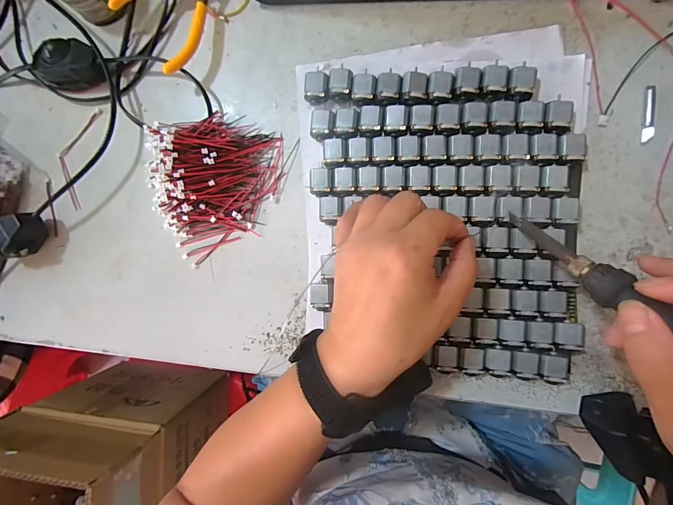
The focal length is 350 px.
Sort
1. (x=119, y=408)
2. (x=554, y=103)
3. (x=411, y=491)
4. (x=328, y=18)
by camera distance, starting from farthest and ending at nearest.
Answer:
(x=119, y=408) → (x=328, y=18) → (x=554, y=103) → (x=411, y=491)

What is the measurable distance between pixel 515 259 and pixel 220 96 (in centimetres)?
28.4

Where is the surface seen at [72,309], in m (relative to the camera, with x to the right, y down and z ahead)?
(-0.263, 0.057, 0.344)

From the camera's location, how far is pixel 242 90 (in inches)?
12.11

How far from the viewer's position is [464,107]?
0.871 feet

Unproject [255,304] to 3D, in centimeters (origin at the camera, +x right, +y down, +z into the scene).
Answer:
(-7.3, 4.7, 31.2)

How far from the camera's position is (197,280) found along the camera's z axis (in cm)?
31.9

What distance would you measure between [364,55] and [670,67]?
0.741 feet

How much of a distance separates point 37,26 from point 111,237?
219 mm

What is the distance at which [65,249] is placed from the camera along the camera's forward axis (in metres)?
0.34

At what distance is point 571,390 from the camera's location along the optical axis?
0.896 ft

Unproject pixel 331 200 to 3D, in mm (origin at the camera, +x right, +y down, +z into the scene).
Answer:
(-4, -43, 284)

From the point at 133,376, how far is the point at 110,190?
422 millimetres

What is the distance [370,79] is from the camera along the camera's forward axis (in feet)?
0.91

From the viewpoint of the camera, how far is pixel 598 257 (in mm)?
266

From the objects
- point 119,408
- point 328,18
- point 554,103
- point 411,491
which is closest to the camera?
point 411,491

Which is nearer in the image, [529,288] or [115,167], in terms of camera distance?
[529,288]

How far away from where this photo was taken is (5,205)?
0.33 meters

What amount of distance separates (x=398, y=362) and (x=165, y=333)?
0.24 meters

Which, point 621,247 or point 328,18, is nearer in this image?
point 621,247

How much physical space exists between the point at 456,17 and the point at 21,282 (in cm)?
47.3

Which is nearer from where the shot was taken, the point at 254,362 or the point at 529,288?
the point at 529,288

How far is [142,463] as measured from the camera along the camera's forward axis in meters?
0.42
